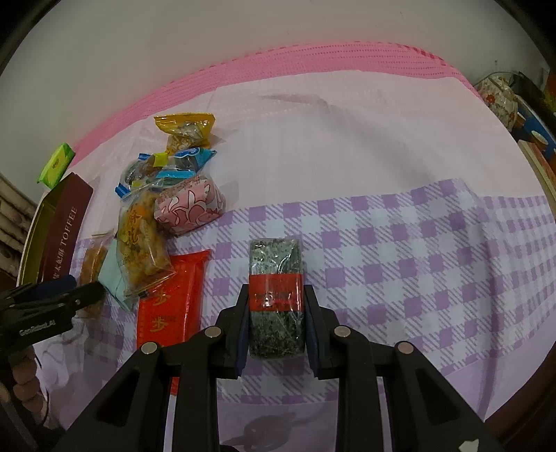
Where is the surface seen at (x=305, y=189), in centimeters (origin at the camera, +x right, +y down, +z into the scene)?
(2.3, -3.6, 16.2)

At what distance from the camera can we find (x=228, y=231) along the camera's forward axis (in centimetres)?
15.9

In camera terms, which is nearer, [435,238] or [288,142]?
[435,238]

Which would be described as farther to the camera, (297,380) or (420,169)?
(420,169)

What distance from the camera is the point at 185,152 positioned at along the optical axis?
183mm

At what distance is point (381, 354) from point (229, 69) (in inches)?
18.13

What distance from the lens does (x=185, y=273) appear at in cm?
13.9

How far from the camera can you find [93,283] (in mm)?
149

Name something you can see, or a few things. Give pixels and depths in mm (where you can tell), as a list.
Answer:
- red band [276, 278]
- pink bun [189, 207]: 145 mm
- patterned jar [500, 97]
- red packet [170, 299]: 133 mm

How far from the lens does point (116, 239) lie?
169 mm

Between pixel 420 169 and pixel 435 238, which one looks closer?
pixel 435 238

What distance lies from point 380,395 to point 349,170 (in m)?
0.169

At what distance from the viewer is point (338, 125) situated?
0.614ft

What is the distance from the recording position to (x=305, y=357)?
0.370 feet

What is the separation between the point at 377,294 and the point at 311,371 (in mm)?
62

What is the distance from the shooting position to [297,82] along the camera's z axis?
0.796ft

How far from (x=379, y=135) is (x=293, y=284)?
16.6cm

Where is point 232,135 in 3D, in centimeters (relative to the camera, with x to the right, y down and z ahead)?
(-4.6, -10.9, 21.1)
